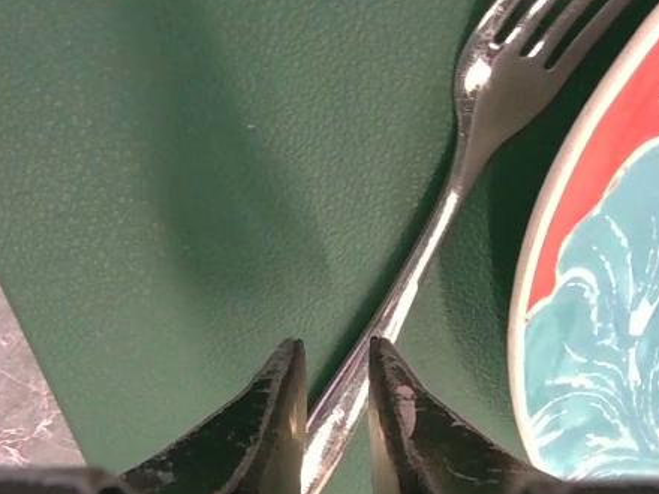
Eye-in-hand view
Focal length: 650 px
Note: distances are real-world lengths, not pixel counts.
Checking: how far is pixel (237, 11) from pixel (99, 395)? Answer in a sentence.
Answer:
The actual distance between pixel (237, 11) and pixel (99, 395) is close to 10.4 centimeters.
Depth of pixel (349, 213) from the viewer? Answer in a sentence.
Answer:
In this image, the depth of pixel (349, 213) is roughly 15.9 centimeters.
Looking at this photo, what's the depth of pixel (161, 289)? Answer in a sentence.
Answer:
The camera sees pixel (161, 289) at a depth of 16.0 centimeters.
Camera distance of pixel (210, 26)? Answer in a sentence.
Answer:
The camera is separated from pixel (210, 26) by 13.6 centimeters.
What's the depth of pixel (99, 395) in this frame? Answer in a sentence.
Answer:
In camera coordinates, pixel (99, 395) has a depth of 17.1 centimeters.
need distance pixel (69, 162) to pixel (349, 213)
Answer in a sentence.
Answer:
The distance separating pixel (69, 162) and pixel (349, 213) is roughly 6.5 centimeters.
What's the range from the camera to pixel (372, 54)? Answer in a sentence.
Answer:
Pixel (372, 54) has a depth from the camera of 14.4 centimeters.
